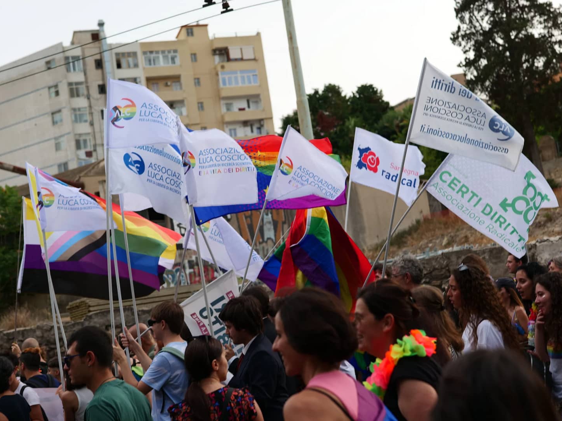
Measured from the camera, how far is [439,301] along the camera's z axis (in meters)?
4.81

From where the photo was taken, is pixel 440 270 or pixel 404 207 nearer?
pixel 440 270

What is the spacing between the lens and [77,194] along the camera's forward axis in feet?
27.2

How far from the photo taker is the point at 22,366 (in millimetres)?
7838

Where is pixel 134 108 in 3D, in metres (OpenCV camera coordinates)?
(-1.48, -1.04, 7.39)

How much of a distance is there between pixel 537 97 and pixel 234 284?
26.1 m

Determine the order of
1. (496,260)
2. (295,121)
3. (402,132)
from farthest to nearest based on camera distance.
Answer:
1. (295,121)
2. (402,132)
3. (496,260)

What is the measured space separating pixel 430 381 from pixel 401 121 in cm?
4189

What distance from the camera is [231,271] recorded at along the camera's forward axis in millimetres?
7556

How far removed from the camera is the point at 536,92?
30708 mm

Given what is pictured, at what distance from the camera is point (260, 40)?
68.1m

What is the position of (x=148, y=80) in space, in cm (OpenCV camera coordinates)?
(-1134, -1111, 6254)

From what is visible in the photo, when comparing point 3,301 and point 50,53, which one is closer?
point 3,301

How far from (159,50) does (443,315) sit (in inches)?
2392

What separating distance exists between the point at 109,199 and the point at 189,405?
3541 millimetres

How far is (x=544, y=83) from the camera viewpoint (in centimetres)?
3080

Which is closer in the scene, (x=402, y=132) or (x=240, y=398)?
(x=240, y=398)

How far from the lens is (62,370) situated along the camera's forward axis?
6974 mm

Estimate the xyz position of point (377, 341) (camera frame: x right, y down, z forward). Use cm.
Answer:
(44, 59, 330)

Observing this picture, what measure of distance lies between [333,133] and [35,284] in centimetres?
3922

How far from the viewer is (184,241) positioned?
9.10 m

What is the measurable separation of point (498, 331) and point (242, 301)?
5.63 feet

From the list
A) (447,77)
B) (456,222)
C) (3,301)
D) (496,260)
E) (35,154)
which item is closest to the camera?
(447,77)
